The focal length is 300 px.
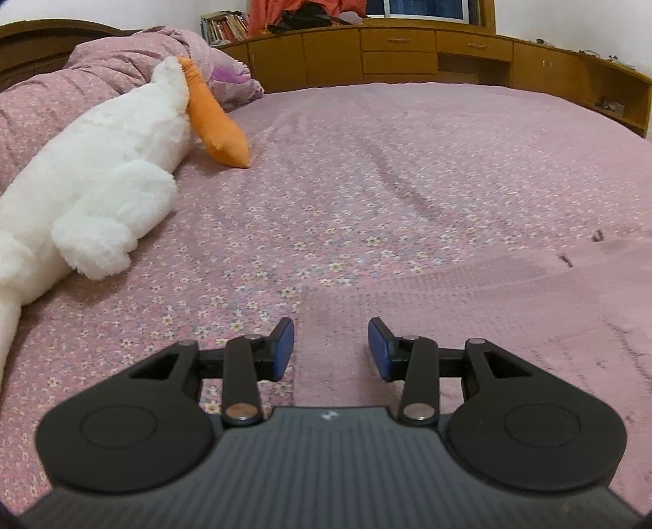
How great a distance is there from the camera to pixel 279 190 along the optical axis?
404 mm

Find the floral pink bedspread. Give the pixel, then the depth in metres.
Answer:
(367,171), 0.423 metres

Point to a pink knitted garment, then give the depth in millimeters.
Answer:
[489,309], 207 millimeters

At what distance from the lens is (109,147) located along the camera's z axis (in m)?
0.310

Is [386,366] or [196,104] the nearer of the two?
[386,366]

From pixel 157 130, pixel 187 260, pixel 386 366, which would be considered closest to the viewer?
pixel 386 366

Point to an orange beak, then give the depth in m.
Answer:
(216,125), 0.501 m

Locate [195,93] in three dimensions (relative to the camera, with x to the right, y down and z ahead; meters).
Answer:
(-0.278, -0.327, 0.517)

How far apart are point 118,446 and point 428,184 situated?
396mm

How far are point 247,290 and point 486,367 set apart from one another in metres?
0.214

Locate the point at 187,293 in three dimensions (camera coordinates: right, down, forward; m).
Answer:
(-0.133, 0.038, 0.259)

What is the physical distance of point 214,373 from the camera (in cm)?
8.8

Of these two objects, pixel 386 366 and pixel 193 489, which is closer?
pixel 193 489

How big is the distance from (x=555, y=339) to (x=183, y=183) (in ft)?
1.809

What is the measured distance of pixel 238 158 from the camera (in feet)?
1.614

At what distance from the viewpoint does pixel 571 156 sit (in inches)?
17.59

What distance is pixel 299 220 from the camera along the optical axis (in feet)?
1.114

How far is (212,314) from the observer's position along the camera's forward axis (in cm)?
23.5

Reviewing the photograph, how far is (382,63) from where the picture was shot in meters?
1.872

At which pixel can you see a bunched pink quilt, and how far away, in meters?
(122, 61), 0.524 meters

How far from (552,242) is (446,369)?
0.258 metres
